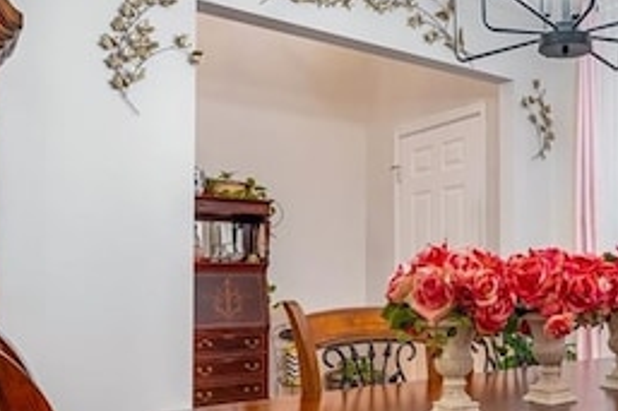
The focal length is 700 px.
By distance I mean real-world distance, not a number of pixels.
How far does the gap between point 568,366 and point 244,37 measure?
3.53 meters

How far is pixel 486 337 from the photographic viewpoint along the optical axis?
4.72ft

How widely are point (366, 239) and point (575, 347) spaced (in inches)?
95.6

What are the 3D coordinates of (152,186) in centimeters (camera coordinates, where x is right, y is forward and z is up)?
(-55, 284, 6)

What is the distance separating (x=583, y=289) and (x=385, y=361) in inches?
29.0

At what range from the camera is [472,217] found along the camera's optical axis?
421 cm

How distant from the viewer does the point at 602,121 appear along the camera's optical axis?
3.51m

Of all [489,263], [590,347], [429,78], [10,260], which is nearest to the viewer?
[489,263]

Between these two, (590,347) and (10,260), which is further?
(590,347)

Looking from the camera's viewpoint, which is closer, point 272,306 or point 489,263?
point 489,263

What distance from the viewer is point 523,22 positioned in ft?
12.4

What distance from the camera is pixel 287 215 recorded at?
17.9ft

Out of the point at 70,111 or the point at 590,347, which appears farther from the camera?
the point at 590,347

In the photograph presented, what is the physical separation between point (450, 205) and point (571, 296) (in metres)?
3.00

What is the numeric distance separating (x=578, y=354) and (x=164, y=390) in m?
2.02

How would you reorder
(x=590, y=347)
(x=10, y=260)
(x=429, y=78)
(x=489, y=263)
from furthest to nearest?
1. (x=429, y=78)
2. (x=590, y=347)
3. (x=10, y=260)
4. (x=489, y=263)

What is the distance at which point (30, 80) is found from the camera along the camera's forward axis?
2664 millimetres

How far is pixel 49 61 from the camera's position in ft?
8.86

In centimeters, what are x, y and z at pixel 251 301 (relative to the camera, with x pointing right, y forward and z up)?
(-33, 458, -62)

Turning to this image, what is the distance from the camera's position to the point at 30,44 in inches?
105

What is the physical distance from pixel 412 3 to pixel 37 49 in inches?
63.8

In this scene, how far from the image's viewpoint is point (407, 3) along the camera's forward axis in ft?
11.1

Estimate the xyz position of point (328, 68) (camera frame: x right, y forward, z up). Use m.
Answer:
(0.20, 5.50, 1.03)
